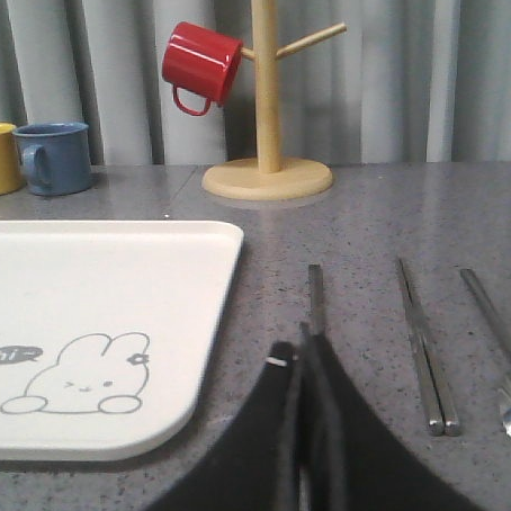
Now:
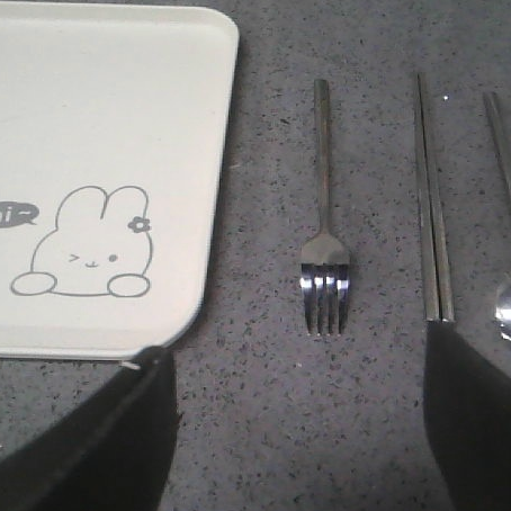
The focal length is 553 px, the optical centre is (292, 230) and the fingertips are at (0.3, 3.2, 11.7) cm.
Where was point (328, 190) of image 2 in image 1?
[322, 332]
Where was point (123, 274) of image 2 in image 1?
[115, 395]
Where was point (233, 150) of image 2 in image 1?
[233, 308]
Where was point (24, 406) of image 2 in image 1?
out of view
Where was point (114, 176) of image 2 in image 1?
[119, 326]
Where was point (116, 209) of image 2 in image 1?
[118, 349]
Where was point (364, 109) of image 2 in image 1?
[353, 281]
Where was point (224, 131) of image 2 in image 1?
[225, 293]
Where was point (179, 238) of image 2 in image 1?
[175, 367]
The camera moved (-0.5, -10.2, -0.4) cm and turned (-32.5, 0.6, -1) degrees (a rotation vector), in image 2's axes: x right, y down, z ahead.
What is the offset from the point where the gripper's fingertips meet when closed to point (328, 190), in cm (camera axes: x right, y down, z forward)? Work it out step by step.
In image 1: (322, 332)
Lens distortion: small
With the camera's turn undone = (322, 332) rotated by (32.5, -0.6, 1) degrees = (319, 7)
Parallax in y = 7 - 190 = -183 px
Pixels from centre = 7 - 230 = -223 px
Depth = (focal length * move down - pixels from centre * move ahead) / parallax = (553 * (-10.2) - (-223) * (-0.4)) / (-183) = (-5640.6 - 89.2) / (-183) = -5729.8 / (-183) = 31.3 cm
Right of the camera = (x - centre x) * depth / focal length = (328 - 292) * 31.3 / 553 = 2.0 cm
Down from the camera = (y - centre y) * depth / focal length = (190 - 230) * 31.3 / 553 = -2.3 cm
From the fingertips = (right, down, depth) - fingertips = (2.0, -2.3, 31.3) - (0.3, 3.2, 11.7) = (1.7, -5.5, 19.6) cm
Between the fingers? no
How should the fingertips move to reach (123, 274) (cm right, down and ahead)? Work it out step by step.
In image 1: (115, 395)
Lens distortion: small
With the camera's turn undone = (115, 395) rotated by (32.5, -0.6, 1) degrees = (109, 69)
Parallax in y = 69 - 274 = -205 px
Pixels from centre = 69 - 230 = -161 px
Depth = (focal length * move down - pixels from centre * move ahead) / parallax = (553 * (-10.2) - (-161) * (-0.4)) / (-205) = (-5640.6 - 64.4) / (-205) = -5705 / (-205) = 27.8 cm
Right of the camera = (x - centre x) * depth / focal length = (123 - 292) * 27.8 / 553 = -8.5 cm
Down from the camera = (y - centre y) * depth / focal length = (274 - 230) * 27.8 / 553 = 2.2 cm
From the fingertips = (right, down, depth) - fingertips = (-8.5, 2.2, 27.8) - (0.3, 3.2, 11.7) = (-8.8, -1.0, 16.1) cm
Between the fingers? no
